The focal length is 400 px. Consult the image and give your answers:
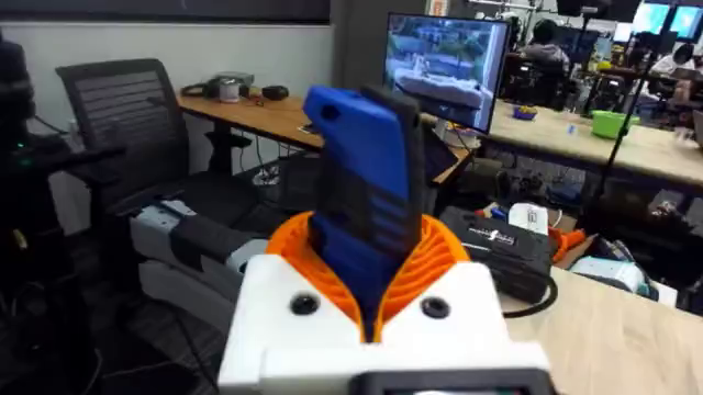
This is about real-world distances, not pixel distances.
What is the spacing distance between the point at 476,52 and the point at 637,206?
65.14 inches

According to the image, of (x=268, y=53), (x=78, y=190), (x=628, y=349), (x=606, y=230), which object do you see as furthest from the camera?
(x=268, y=53)

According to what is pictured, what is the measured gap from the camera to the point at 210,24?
210.7 centimetres

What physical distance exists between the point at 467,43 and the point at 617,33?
18.590ft

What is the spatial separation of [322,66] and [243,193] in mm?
1493

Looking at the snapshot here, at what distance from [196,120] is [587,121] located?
2.26 m

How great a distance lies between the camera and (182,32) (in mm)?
2000

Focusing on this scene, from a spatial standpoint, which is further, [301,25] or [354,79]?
[354,79]

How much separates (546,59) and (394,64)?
2.76m

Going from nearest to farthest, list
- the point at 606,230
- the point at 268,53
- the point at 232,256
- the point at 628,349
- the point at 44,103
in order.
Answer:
the point at 232,256 → the point at 628,349 → the point at 44,103 → the point at 606,230 → the point at 268,53

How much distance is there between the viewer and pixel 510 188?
2.68 meters

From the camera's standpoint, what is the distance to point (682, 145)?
2.16 meters

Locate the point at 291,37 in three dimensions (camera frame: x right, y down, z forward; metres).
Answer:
(-0.414, -0.990, 2.582)

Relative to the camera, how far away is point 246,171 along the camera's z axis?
2673mm

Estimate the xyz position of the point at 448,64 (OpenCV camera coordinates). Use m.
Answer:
(0.308, -0.424, 1.337)

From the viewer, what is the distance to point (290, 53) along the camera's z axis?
2607mm

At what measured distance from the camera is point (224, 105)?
1.84m

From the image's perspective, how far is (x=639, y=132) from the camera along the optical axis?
2.30 meters

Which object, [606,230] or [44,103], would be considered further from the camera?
[606,230]

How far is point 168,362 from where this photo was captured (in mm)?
1403

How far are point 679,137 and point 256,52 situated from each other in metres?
2.50

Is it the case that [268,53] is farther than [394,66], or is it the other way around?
[268,53]

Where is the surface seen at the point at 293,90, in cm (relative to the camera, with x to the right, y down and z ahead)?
(-42.1, -68.4, 271.9)
